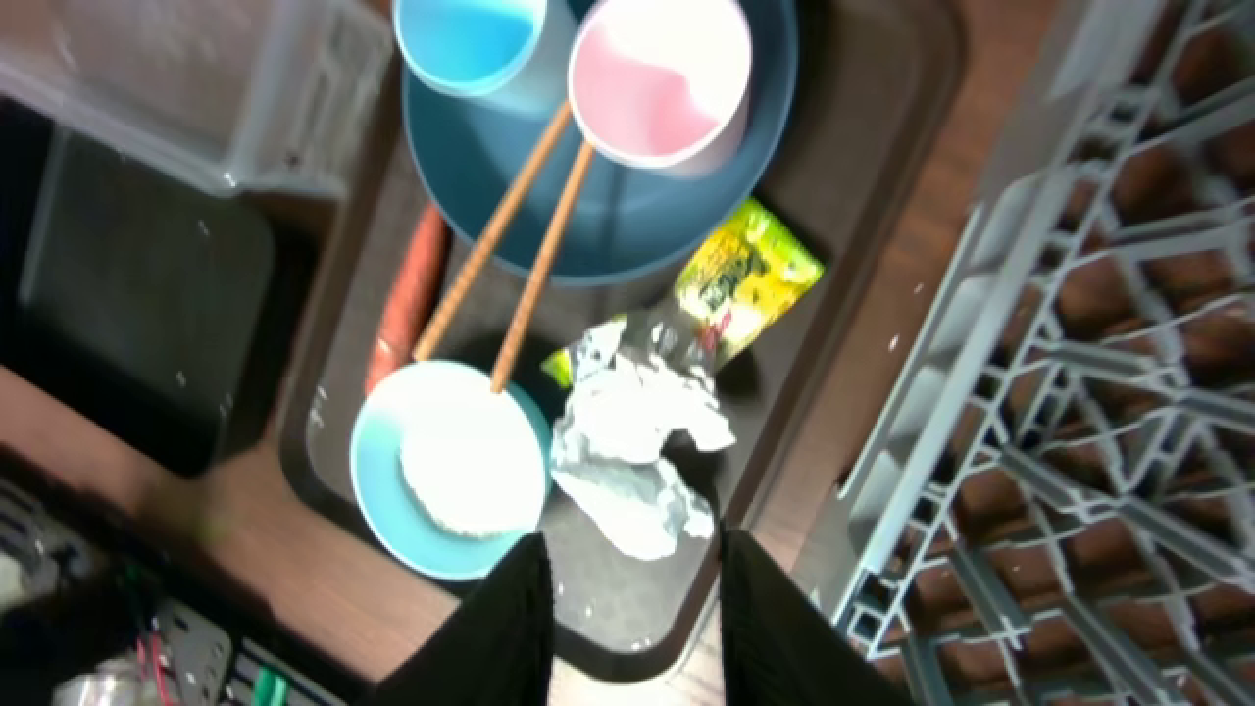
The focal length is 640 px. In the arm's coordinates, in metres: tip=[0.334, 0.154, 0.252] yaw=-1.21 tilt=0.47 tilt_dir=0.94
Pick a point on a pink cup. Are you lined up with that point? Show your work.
Pink cup: pixel (663, 50)
Going straight down, the gripper lands at: (753, 399)
Gap right in the picture: about -0.032 m
Gap up in the picture: about 0.155 m
Picture right, in the arm's axes = (cos(yaw), sin(yaw)) = (cos(-1.21), sin(-1.21)) = (0.353, -0.936)
Picture up, in the arm's axes = (-sin(yaw), cos(yaw)) = (0.936, 0.353)
Move = gap right * picture right + gap up * picture up = -0.032 * (0.353, -0.936) + 0.155 * (0.936, 0.353) = (0.134, 0.085) m
New position = tip + move = (0.334, 0.154) + (0.134, 0.085) = (0.468, 0.239) m
Length of the move = sqrt(0.134^2 + 0.085^2) = 0.159 m
Lined up (within 0.02 m)? 0.159 >= 0.02, so no
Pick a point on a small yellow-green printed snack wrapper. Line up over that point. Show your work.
Small yellow-green printed snack wrapper: pixel (752, 271)
Going straight down, the gripper lands at: (753, 399)
Gap right in the picture: about 0.000 m
Gap up in the picture: about 0.067 m
Picture right, in the arm's axes = (cos(yaw), sin(yaw)) = (cos(-1.21), sin(-1.21)) = (0.353, -0.936)
Picture up, in the arm's axes = (-sin(yaw), cos(yaw)) = (0.936, 0.353)
Move = gap right * picture right + gap up * picture up = 0.000 * (0.353, -0.936) + 0.067 * (0.936, 0.353) = (0.063, 0.024) m
New position = tip + move = (0.334, 0.154) + (0.063, 0.024) = (0.397, 0.178) m
Length of the move = sqrt(0.063^2 + 0.024^2) = 0.067 m
Already lined up (within 0.02 m)? 0.067 >= 0.02, so no
